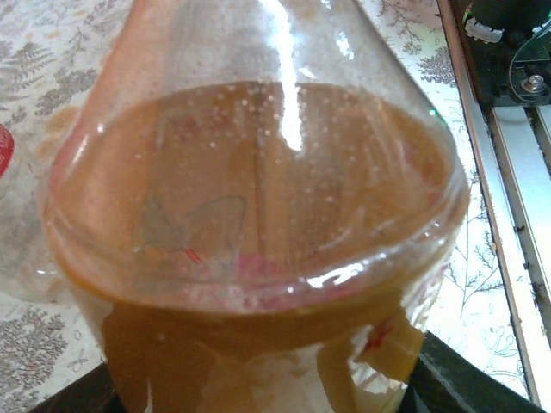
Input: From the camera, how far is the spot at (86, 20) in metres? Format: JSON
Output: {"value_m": 0.479}
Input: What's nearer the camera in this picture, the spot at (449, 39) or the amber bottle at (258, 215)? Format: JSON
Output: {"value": "amber bottle at (258, 215)"}
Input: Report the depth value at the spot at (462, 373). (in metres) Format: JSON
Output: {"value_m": 0.060}
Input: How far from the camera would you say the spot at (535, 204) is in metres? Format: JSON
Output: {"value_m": 0.211}
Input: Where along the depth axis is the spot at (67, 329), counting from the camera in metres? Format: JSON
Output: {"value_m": 0.218}
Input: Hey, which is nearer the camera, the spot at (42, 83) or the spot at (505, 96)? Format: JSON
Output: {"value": "spot at (505, 96)"}
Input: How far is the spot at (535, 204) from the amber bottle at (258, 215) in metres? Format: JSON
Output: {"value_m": 0.176}
